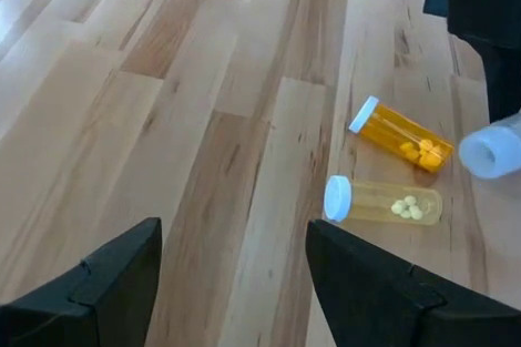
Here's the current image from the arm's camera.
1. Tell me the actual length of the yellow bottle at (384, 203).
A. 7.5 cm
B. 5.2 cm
A
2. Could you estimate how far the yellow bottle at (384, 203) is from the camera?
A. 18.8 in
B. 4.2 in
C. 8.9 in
C
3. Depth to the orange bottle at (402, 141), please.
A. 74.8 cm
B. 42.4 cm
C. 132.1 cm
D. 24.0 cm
D
